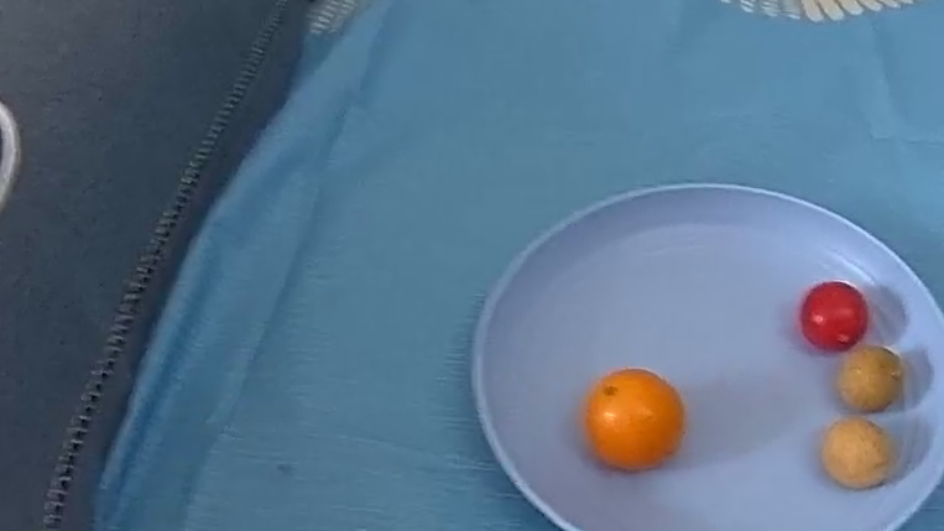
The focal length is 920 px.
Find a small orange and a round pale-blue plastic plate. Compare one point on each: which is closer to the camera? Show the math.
Small orange: pixel (637, 417), depth ≈ 32.5 cm
Round pale-blue plastic plate: pixel (684, 284), depth ≈ 39.1 cm
Comparison: 32.5 < 39.1
Closer to the camera: small orange
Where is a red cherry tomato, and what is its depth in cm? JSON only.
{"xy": [836, 311], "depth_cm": 35.5}
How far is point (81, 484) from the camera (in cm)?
33.6
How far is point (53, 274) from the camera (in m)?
0.322
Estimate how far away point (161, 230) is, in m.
0.403
